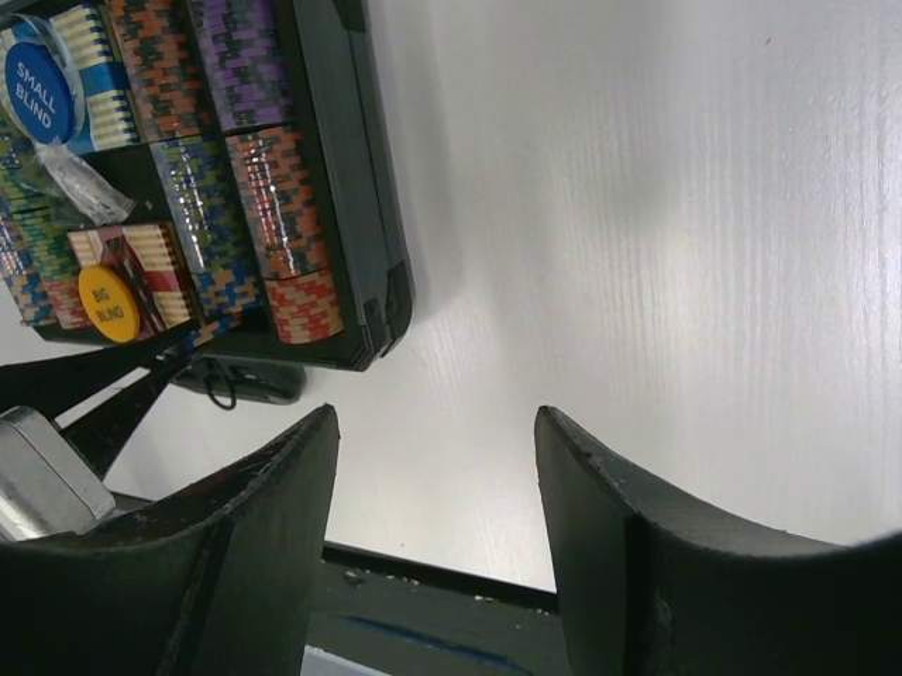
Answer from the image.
[INFO] left or right from the jaws to the blue button @ (x=35, y=80): left
[INFO] fingertip distance (the yellow button @ (x=107, y=299)) (millimeters): 271
[INFO] remaining stroke from the fingertips to the blue button @ (x=35, y=80) (millimeters): 200
